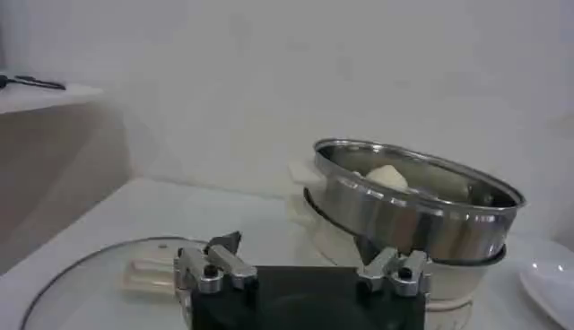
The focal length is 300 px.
### Is it the steamer at (413, 202) or point (497, 132) that's farther from the camera?
[1] point (497, 132) [2] the steamer at (413, 202)
[1] point (497, 132)

### Determine whether point (177, 243) or point (441, 39) is closer to the camera.
[1] point (441, 39) [2] point (177, 243)
[2] point (177, 243)

### closer one? point (234, 224) / point (30, 185)
[1] point (234, 224) [2] point (30, 185)
[1] point (234, 224)

### Point (89, 236) is how far from the camera?
[1] 10.3 inches [2] 20.3 inches
[2] 20.3 inches

### So how far away from us is point (130, 138) in this picture?
[1] 29.5 inches [2] 16.3 inches
[1] 29.5 inches

